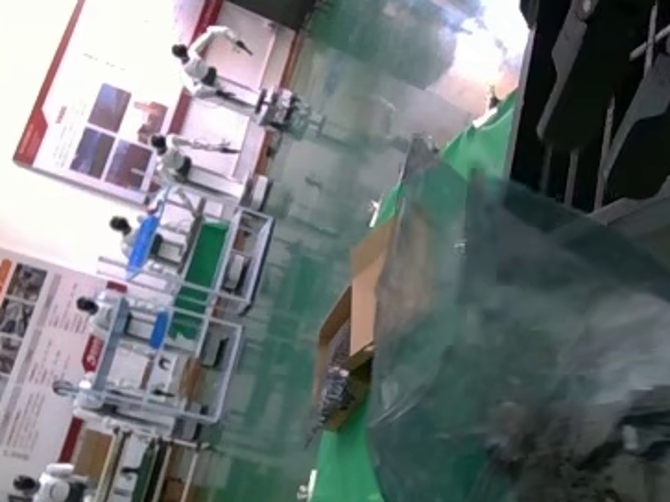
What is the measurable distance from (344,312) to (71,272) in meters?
6.180

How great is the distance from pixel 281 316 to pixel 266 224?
143.9 cm

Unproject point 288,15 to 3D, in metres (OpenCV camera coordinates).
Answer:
(-0.450, -2.380, 7.657)

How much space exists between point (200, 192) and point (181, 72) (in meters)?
1.426

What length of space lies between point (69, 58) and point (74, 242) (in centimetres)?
177.9

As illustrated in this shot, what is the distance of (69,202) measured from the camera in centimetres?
715.0

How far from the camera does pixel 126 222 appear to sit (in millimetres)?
6514

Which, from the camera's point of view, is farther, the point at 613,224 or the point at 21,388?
the point at 21,388

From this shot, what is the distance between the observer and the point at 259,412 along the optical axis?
507.4 centimetres

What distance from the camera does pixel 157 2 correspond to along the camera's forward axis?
24.874ft

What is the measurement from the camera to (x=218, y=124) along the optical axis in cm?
755.9

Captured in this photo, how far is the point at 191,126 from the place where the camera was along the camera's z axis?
748.8cm

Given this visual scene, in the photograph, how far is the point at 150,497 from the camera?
586.1cm

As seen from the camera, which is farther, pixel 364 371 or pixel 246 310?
pixel 246 310

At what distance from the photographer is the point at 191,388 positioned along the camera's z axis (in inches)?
255.36

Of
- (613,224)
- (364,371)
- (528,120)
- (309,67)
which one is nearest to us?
(613,224)

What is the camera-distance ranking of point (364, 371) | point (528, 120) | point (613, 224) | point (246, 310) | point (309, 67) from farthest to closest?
1. point (309, 67)
2. point (246, 310)
3. point (364, 371)
4. point (528, 120)
5. point (613, 224)

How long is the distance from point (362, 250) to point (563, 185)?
2.563 ft

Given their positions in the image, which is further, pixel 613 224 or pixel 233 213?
pixel 233 213

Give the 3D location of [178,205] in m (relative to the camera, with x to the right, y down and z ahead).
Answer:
(-1.390, -0.391, 6.708)

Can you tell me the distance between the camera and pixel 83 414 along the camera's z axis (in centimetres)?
620.2

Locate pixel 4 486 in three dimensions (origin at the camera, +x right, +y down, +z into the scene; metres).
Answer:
(-2.974, 2.132, 6.642)

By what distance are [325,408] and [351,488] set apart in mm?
161
